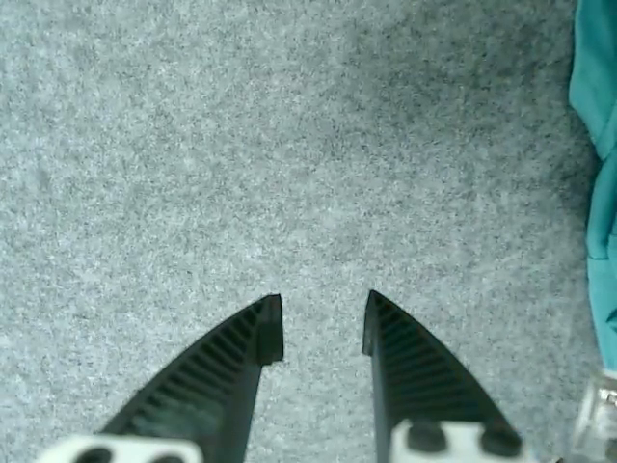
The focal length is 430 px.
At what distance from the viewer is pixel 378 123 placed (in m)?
0.205

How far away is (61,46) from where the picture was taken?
0.703ft

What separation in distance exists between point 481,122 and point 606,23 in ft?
0.197

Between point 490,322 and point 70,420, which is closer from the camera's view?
point 490,322

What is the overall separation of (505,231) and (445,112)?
65 mm

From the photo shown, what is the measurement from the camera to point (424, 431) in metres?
0.075

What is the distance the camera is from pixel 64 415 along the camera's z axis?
0.902ft

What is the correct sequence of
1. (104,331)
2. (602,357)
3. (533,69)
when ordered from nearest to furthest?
(533,69), (602,357), (104,331)

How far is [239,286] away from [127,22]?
0.462 ft

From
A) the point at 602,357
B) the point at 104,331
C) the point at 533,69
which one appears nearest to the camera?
the point at 533,69

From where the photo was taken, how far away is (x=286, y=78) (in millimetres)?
205

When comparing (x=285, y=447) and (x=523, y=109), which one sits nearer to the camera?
(x=523, y=109)

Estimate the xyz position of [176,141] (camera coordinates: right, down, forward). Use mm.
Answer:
(-65, -46, 219)

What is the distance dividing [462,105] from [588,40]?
5.4 centimetres

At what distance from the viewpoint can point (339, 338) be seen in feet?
0.777

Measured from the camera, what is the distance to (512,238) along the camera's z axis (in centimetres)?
21.1

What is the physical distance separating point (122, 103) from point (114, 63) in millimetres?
19

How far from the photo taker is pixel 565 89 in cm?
19.1

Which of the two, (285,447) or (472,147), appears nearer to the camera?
(472,147)

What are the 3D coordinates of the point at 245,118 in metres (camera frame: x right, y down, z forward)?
(-0.030, -0.056, 0.212)

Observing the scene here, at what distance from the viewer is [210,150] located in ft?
0.717

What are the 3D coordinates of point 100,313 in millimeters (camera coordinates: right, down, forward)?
(-119, 46, 252)

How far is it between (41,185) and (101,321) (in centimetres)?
8.2
